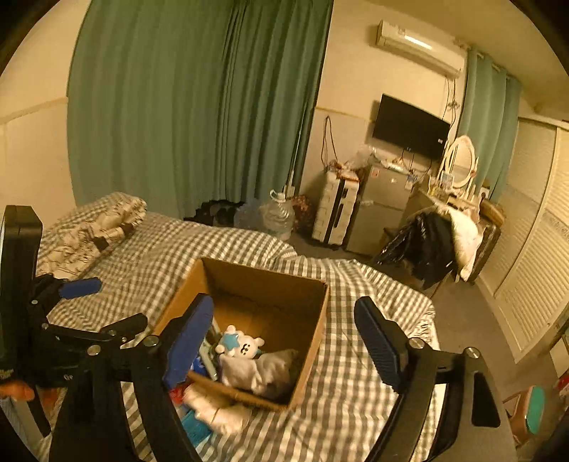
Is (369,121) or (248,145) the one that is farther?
(248,145)

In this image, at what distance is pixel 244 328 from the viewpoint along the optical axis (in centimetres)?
36.2

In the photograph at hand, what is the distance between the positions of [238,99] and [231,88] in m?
0.143

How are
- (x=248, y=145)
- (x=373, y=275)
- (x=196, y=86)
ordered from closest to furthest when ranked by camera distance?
(x=373, y=275) → (x=196, y=86) → (x=248, y=145)

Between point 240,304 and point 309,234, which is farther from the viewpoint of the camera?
point 309,234

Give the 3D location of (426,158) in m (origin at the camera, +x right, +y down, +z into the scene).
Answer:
(1.356, -0.760, 1.664)

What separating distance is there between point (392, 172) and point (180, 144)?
1674 millimetres

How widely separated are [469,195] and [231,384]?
8.073ft

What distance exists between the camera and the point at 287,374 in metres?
0.242

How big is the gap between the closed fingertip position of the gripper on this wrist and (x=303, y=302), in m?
0.233

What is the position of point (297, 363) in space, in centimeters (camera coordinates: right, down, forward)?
(1.8, 17.0, 26.2)

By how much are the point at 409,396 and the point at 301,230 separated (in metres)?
1.945

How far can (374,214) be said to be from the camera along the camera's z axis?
5.543 feet

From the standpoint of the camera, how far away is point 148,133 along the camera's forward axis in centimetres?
106.4

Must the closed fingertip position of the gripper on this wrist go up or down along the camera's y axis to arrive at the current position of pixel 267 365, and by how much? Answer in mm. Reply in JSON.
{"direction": "down", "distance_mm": 136}

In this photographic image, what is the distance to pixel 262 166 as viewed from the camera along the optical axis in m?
2.077

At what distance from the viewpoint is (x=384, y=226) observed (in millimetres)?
1724

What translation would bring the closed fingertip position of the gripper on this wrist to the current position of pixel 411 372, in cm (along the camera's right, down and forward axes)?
(4.5, 1.3, -7.0)

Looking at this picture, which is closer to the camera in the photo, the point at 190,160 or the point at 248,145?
the point at 190,160

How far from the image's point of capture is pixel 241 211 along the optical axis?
1824 millimetres

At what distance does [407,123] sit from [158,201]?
213.5 centimetres

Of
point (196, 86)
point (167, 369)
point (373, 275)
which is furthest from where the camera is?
point (196, 86)

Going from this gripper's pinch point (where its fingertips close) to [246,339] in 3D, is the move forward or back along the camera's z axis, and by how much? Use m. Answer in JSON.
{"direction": "forward", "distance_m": 0.182}

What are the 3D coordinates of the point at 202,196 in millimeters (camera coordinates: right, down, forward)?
(-817, -416, 2046)

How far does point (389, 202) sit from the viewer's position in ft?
5.335

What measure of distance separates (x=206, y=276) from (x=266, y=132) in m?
1.885

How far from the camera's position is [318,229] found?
1823mm
